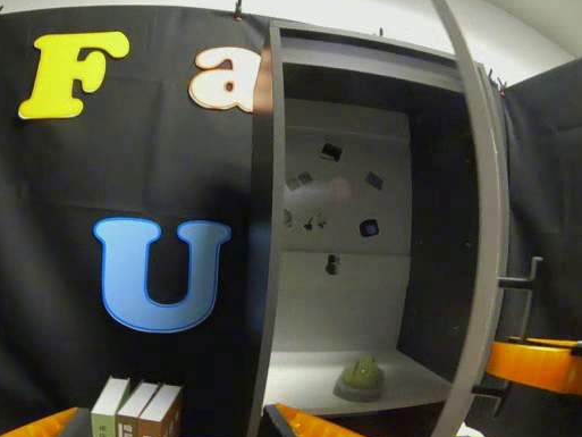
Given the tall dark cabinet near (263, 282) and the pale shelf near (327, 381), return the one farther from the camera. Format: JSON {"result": "pale shelf"}
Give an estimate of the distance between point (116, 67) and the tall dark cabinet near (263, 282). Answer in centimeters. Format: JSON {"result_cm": 75.8}
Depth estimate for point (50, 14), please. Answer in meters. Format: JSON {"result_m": 0.741}
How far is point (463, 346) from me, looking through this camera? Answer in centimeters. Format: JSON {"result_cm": 57.0}
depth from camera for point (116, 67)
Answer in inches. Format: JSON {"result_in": 31.7}
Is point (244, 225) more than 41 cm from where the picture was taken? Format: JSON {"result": true}
